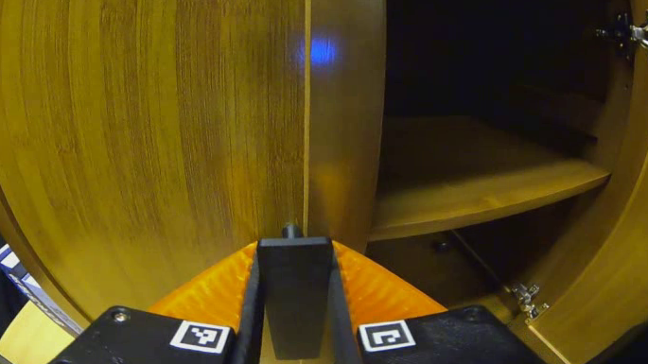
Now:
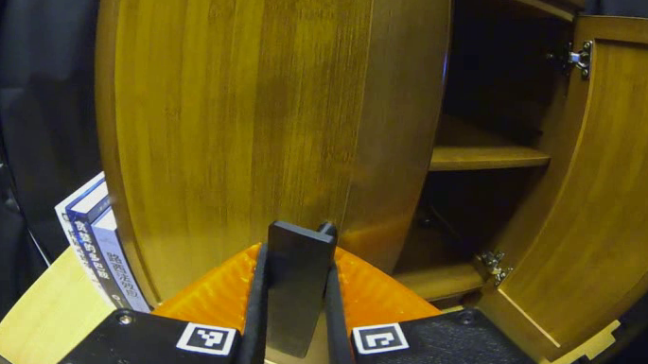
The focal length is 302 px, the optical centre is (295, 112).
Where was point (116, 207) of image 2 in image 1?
[28, 265]
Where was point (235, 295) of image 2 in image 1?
on the gripper
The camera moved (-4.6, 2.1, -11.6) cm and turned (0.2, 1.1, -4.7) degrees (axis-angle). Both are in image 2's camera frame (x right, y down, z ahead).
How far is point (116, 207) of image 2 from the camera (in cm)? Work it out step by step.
Same point in image 1: (28, 265)
Lens distortion: too large to triangulate
Depth ≈ 24.0 cm
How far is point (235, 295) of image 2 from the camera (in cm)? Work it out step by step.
Same point in image 1: it moves with the camera, so can't triangulate
Depth ≈ 8.7 cm
